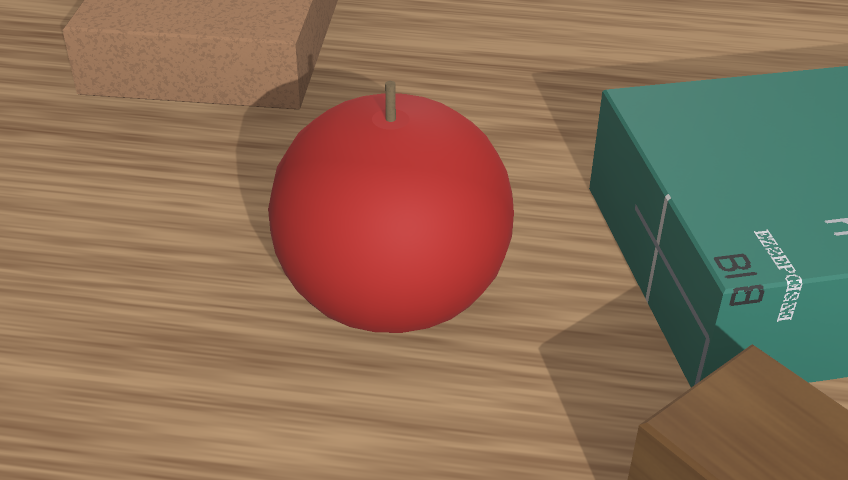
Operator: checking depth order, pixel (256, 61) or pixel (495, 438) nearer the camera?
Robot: pixel (495, 438)
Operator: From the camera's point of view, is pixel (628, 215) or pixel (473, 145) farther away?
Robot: pixel (628, 215)
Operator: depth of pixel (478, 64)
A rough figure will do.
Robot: 0.40 m
